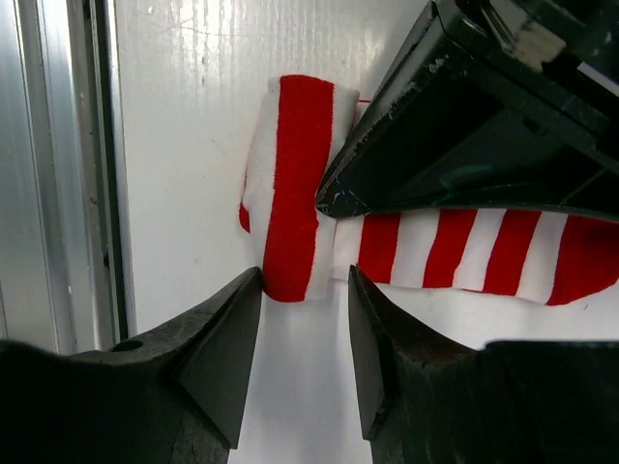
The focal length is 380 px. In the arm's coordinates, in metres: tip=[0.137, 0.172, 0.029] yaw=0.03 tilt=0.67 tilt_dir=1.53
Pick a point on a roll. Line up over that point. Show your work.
Roll: pixel (296, 193)
Where the gripper would land: (303, 271)
Offset right in the picture ≈ -0.003 m
Offset up in the picture ≈ 0.032 m
Picture right, in the arm's axes = (cos(yaw), sin(yaw)) = (cos(0.03), sin(0.03)) = (1.000, 0.030)
Picture up, in the arm's axes = (-sin(yaw), cos(yaw)) = (-0.030, 1.000)
Move = offset right · picture right + offset up · picture up = -0.003 · (1.000, 0.030) + 0.032 · (-0.030, 1.000) = (-0.004, 0.032) m
Target = tip + move = (0.137, 0.172) + (-0.004, 0.032) = (0.133, 0.204) m
Distance to move = √((-0.004)² + 0.032²) = 0.032 m
Lined up to begin with (within 0.02 m)? 0.032 ≥ 0.02, so no
